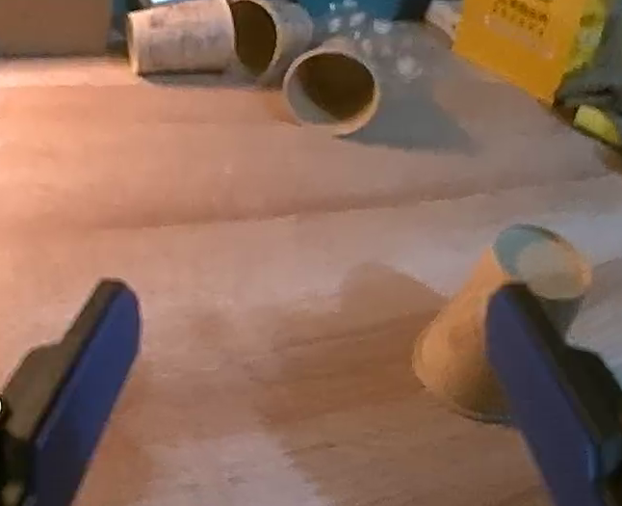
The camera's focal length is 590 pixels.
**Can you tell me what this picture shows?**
A gripper with two blue-faced jaws is open over a wooden surface, with a brown cup near its right jaw and more cups lying on their sides in the background.

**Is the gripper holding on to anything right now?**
No, its jaws are wide open and nothing is gripped between them.

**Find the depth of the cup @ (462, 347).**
28.9 centimetres

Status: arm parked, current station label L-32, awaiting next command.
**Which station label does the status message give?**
Station L-32

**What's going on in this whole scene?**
Two dark jaws with blue inner faces reach in over a light wooden surface, and a brown cup stands by the right one. Farther back, several paper-like cups lie on their sides. A bright yellow item with printing on it sits at the upper right.

